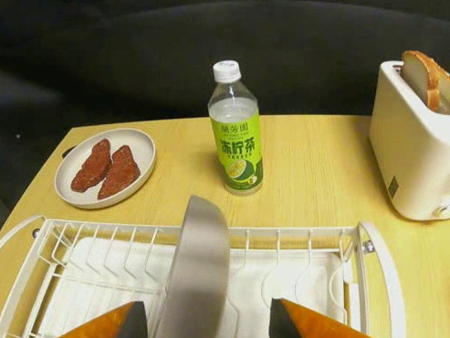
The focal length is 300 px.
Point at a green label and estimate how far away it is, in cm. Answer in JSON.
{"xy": [235, 134], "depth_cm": 35.0}
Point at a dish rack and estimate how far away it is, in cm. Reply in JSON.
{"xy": [94, 267], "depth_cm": 37.7}
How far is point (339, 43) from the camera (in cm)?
47.3
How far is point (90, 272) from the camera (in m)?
0.372
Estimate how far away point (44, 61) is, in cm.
54.5
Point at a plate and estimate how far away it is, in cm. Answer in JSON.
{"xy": [122, 136], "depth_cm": 57.2}
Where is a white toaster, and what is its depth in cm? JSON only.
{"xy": [434, 148], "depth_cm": 25.3}
